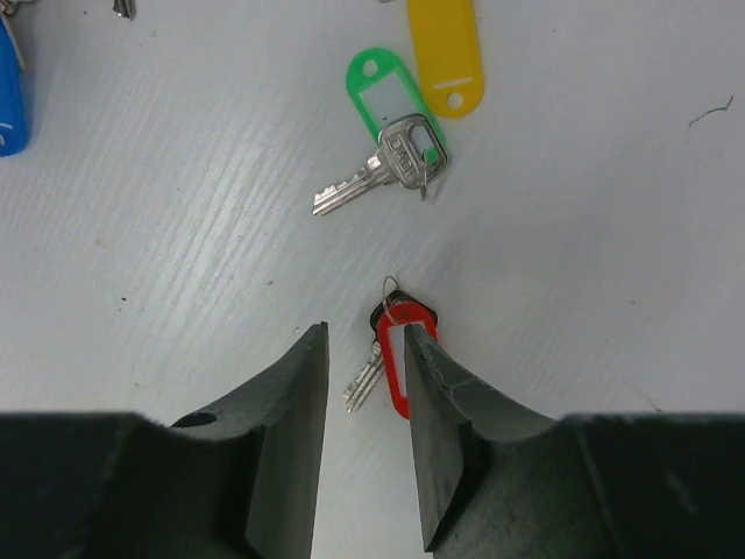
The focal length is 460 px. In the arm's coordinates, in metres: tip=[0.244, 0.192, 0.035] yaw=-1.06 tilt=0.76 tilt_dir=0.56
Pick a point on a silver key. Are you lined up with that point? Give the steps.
Silver key: pixel (397, 162)
Where the gripper would land if lowered vertically: (370, 316)
Offset right in the picture ≈ 0.010 m
Offset up in the picture ≈ 0.057 m
Picture right, in the arm's axes = (cos(yaw), sin(yaw)) = (cos(-1.06), sin(-1.06)) = (0.489, -0.872)
Picture up, in the arm's axes = (-sin(yaw), cos(yaw)) = (0.872, 0.489)
Move = offset right × picture right + offset up × picture up = 0.010 × (0.489, -0.872) + 0.057 × (0.872, 0.489) = (0.055, 0.019) m
Goal = tip + move = (0.244, 0.192) + (0.055, 0.019) = (0.299, 0.211) m
Length of the move = √(0.055² + 0.019²) = 0.058 m
Lined up (within 0.02 m)? 0.058 ≥ 0.02, so no
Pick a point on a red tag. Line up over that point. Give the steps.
Red tag: pixel (404, 313)
Where the gripper would land if lowered vertically: (370, 316)
Offset right in the picture ≈ 0.013 m
Offset up in the picture ≈ 0.002 m
Picture right, in the arm's axes = (cos(yaw), sin(yaw)) = (cos(-1.06), sin(-1.06)) = (0.489, -0.872)
Picture up, in the arm's axes = (-sin(yaw), cos(yaw)) = (0.872, 0.489)
Move = offset right × picture right + offset up × picture up = 0.013 × (0.489, -0.872) + 0.002 × (0.872, 0.489) = (0.008, -0.010) m
Goal = tip + move = (0.244, 0.192) + (0.008, -0.010) = (0.252, 0.182) m
Length of the move = √(0.008² + (-0.010)²) = 0.013 m
Lined up before the move (within 0.02 m)? 0.013 < 0.02, so yes
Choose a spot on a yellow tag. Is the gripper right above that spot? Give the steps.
Yellow tag: pixel (444, 23)
Where the gripper would land if lowered vertically: (370, 316)
Offset right in the picture ≈ 0.026 m
Offset up in the picture ≈ 0.104 m
Picture right, in the arm's axes = (cos(yaw), sin(yaw)) = (cos(-1.06), sin(-1.06)) = (0.489, -0.872)
Picture up, in the arm's axes = (-sin(yaw), cos(yaw)) = (0.872, 0.489)
Move = offset right × picture right + offset up × picture up = 0.026 × (0.489, -0.872) + 0.104 × (0.872, 0.489) = (0.103, 0.028) m
Goal = tip + move = (0.244, 0.192) + (0.103, 0.028) = (0.347, 0.220) m
Length of the move = √(0.103² + 0.028²) = 0.107 m
Lined up (within 0.02 m)? 0.107 ≥ 0.02, so no
